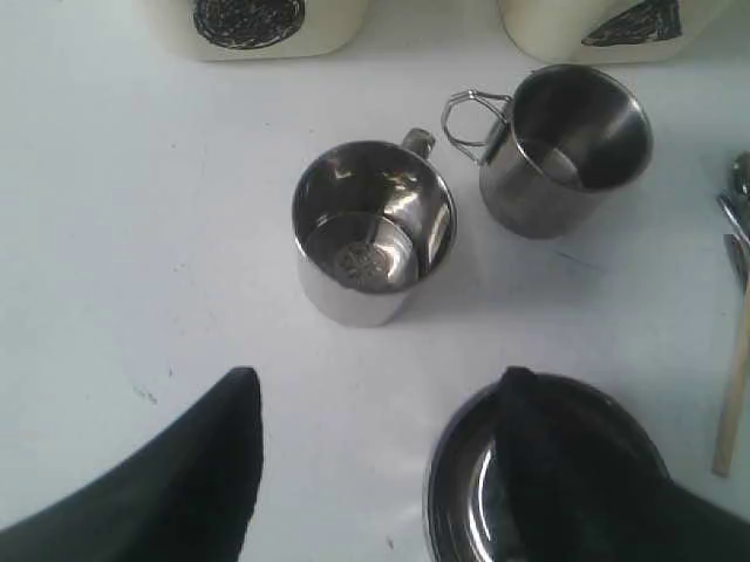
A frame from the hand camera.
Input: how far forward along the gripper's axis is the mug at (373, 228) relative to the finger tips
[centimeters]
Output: The mug at (373, 228): 23.0cm.
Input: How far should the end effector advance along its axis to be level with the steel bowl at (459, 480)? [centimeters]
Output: It's 13.7cm.
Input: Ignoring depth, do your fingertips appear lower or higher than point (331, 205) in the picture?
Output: The fingertips are lower in the picture.
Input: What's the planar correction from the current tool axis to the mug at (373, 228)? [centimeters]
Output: Move 0.2cm to the left and 3.5cm down.
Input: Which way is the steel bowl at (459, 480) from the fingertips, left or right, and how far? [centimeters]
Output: About 4.2cm to the right, I think.
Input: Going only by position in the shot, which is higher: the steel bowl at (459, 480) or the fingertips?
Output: In the shot, the fingertips appear higher than the steel bowl at (459, 480).
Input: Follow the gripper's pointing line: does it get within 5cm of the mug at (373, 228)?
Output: yes
